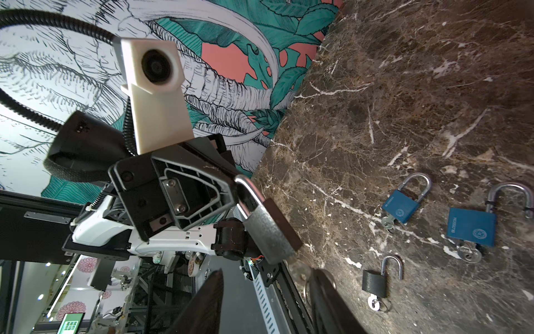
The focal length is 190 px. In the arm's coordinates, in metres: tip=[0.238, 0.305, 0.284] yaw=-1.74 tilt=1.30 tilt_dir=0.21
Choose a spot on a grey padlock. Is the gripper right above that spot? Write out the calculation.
Grey padlock: pixel (268, 231)
Going straight down, the gripper lands at: (439, 303)
Error right in the image ≈ 0.012 m, after correcting for the viewing angle (in raw pixels, the point is left of the landing spot)
Error up in the image ≈ 0.019 m
Image right, in the arm's axes = (cos(yaw), sin(yaw)) = (cos(-1.74), sin(-1.74)) = (-0.168, -0.986)
Image up, in the arm's axes = (-sin(yaw), cos(yaw)) = (0.986, -0.168)
Move = error right · image right + error up · image up = 0.012 · (-0.168, -0.986) + 0.019 · (0.986, -0.168) = (0.017, -0.015) m
Goal = tip + move = (0.238, 0.305) + (0.017, -0.015) = (0.255, 0.290) m
Distance to move = √(0.017² + (-0.015)²) = 0.023 m
Lined up (within 0.02 m)? 0.023 ≥ 0.02, so no
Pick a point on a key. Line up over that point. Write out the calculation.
Key: pixel (299, 271)
Going straight down, the gripper lands at: (439, 303)
Error right in the image ≈ -0.229 m
Error up in the image ≈ 0.068 m
Image right, in the arm's axes = (cos(yaw), sin(yaw)) = (cos(-1.74), sin(-1.74)) = (-0.168, -0.986)
Image up, in the arm's axes = (-sin(yaw), cos(yaw)) = (0.986, -0.168)
Move = error right · image right + error up · image up = -0.229 · (-0.168, -0.986) + 0.068 · (0.986, -0.168) = (0.106, 0.214) m
Goal = tip + move = (0.238, 0.305) + (0.106, 0.214) = (0.344, 0.519) m
Distance to move = √(0.106² + 0.214²) = 0.239 m
Lined up before moving (within 0.02 m)? 0.239 ≥ 0.02, so no
